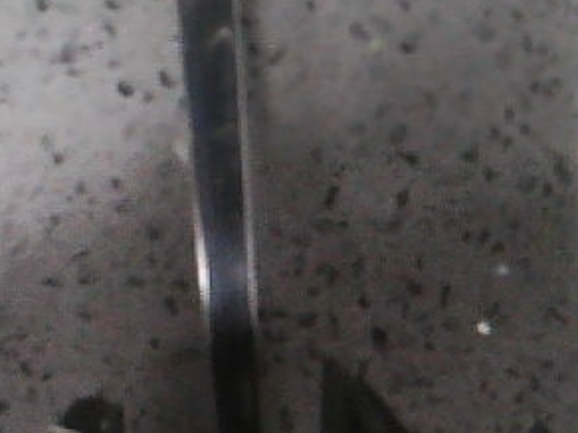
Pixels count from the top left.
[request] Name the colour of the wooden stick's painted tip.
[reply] There's no wooden stick; the long thin object looks like shiny metal.
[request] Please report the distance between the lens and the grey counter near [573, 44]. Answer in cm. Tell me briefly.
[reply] Looks like 13.5 cm.
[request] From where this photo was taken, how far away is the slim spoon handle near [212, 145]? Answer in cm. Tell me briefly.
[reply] Somewhere near 12.7 cm.
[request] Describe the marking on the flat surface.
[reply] Scattered dark speckles
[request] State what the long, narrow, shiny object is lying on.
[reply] A grey surface, like a countertop
